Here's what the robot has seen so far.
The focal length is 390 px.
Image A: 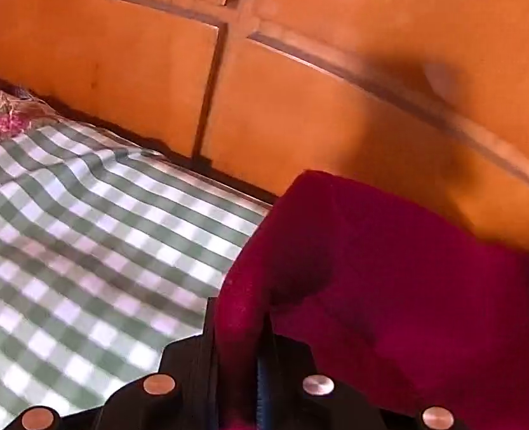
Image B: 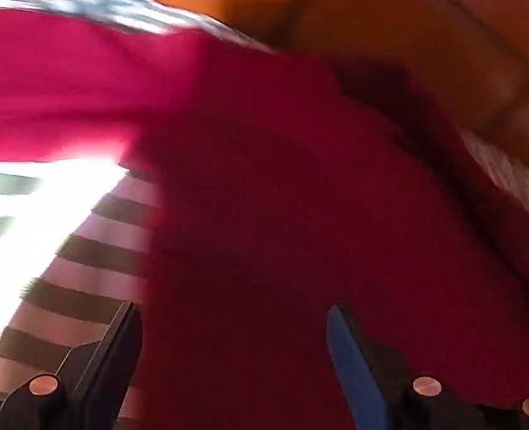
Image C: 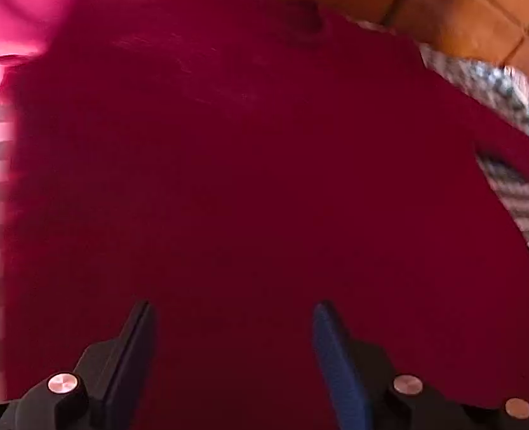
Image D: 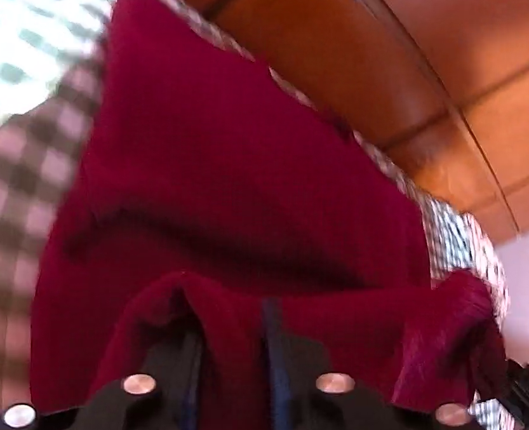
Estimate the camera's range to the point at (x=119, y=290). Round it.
around 16 cm

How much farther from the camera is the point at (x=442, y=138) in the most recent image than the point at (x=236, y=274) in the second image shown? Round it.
49 cm

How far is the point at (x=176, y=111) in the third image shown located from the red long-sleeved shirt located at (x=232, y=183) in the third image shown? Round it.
around 6 cm

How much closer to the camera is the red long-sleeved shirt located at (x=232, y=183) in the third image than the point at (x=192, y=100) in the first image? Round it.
15 cm

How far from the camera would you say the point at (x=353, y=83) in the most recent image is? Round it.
around 55 cm

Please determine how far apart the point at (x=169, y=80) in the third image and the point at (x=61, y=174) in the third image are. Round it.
around 11 cm

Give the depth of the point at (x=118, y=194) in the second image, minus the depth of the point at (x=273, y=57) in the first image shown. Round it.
-13 cm

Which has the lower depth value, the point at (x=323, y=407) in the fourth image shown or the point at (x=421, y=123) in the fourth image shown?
the point at (x=323, y=407) in the fourth image shown

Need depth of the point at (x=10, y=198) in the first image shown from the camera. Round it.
around 24 cm

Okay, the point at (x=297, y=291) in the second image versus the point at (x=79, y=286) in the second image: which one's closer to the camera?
the point at (x=79, y=286) in the second image

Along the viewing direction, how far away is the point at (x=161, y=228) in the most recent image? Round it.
around 20 cm

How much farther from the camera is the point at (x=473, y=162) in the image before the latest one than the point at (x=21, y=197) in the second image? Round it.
21 cm

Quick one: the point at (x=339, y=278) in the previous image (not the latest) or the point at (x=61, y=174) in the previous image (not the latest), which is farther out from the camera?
the point at (x=339, y=278) in the previous image (not the latest)

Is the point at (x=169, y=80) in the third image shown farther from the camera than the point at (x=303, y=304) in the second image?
yes

